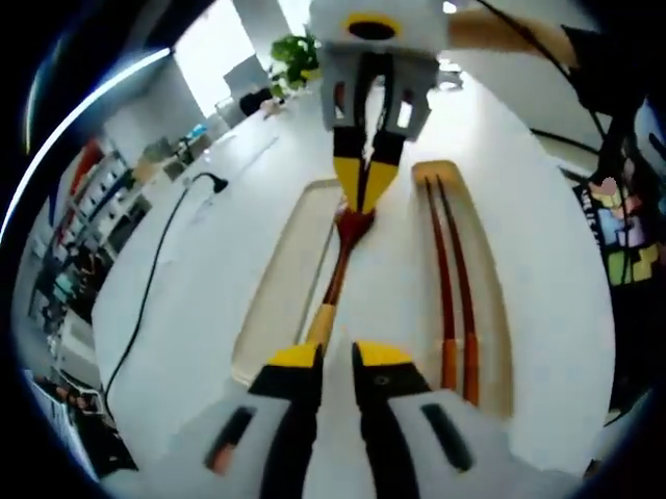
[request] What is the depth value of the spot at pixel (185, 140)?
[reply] 213.0 cm.
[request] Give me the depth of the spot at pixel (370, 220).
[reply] 20.0 cm.
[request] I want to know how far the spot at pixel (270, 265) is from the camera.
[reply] 20.9 cm.
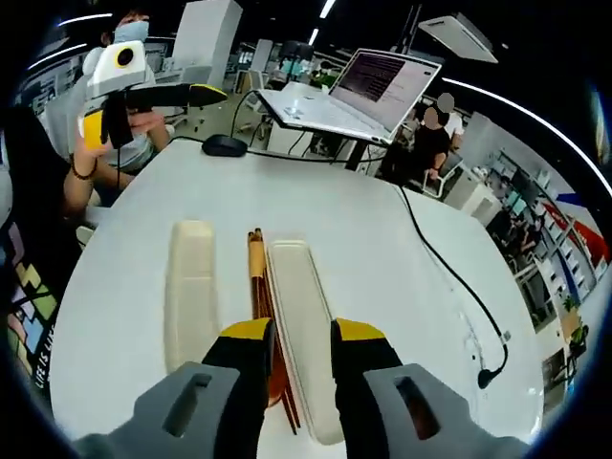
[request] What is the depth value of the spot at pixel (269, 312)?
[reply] 18.5 cm.
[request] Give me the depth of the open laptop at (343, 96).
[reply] 50.4 cm.
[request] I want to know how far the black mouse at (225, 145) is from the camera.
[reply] 36.6 cm.
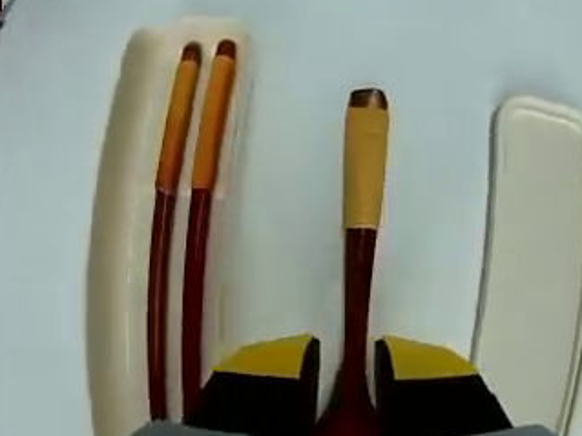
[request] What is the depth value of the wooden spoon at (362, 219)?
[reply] 13.1 cm.
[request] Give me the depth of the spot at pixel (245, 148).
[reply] 14.6 cm.
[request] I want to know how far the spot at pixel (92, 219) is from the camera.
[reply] 13.5 cm.
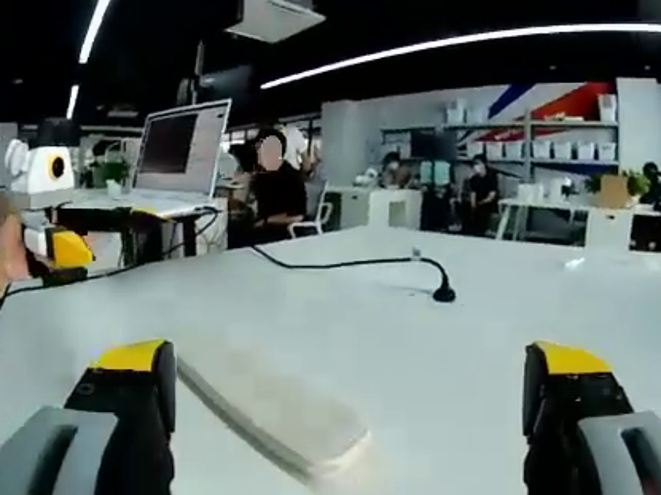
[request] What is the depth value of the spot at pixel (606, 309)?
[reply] 38.2 cm.
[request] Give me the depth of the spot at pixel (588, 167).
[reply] 339.9 cm.
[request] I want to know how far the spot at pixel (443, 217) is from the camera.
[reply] 393.6 cm.
